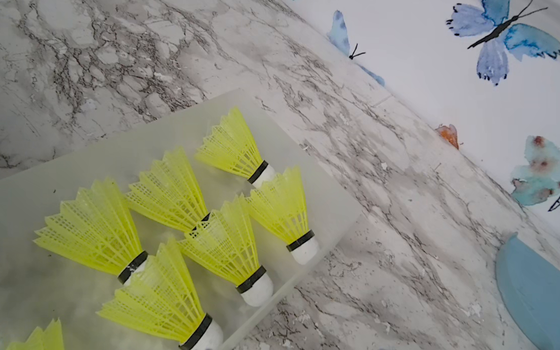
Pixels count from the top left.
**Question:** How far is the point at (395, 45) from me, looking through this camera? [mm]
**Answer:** I'd estimate 507 millimetres.

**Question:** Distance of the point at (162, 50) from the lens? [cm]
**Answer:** Somewhere near 42.8 centimetres.

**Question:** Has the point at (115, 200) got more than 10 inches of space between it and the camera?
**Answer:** No

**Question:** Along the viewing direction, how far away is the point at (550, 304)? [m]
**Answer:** That's 0.359 metres.

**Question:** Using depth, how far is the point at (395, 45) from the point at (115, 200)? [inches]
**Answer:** I get 17.7 inches.

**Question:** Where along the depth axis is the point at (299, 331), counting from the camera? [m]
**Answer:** That's 0.271 metres.

